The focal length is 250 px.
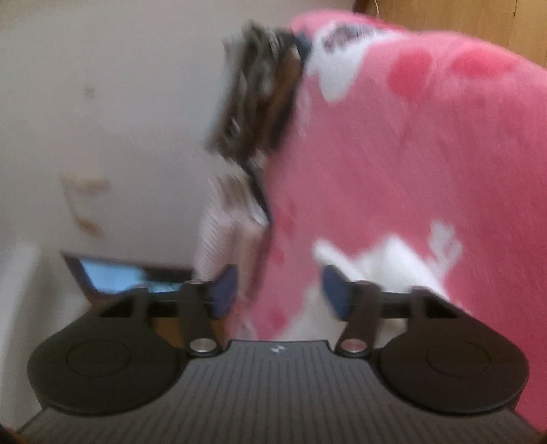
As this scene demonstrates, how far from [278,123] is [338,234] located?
290 mm

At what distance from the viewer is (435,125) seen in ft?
0.41

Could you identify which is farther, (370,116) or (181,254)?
(181,254)

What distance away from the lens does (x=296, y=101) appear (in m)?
0.39

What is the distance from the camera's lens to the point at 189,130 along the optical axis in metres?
1.34

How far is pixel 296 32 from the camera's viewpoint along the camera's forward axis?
0.39m

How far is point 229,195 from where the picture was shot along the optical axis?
620 millimetres

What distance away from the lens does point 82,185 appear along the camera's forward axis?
137.7 cm

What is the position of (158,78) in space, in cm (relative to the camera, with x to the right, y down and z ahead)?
(-62.8, -70.0, 111.0)

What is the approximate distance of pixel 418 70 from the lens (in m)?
0.14

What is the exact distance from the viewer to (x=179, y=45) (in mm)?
1029

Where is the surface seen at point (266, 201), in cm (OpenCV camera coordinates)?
(-2.4, -2.2, 57.8)

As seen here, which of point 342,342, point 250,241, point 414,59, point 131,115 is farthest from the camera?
point 131,115

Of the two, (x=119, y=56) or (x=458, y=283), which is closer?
(x=458, y=283)

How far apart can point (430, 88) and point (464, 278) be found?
0.12 m

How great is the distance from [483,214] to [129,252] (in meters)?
2.20

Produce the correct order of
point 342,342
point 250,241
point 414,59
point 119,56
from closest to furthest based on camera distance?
1. point 342,342
2. point 414,59
3. point 250,241
4. point 119,56

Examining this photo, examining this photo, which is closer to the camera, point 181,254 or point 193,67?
point 193,67

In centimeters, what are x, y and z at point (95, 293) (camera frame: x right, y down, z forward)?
(-201.2, 91.0, 220.4)

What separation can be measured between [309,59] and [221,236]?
0.40m

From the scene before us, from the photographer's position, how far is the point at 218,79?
119.0 centimetres

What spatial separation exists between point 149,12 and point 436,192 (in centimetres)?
143.8

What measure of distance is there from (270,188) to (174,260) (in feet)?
5.55
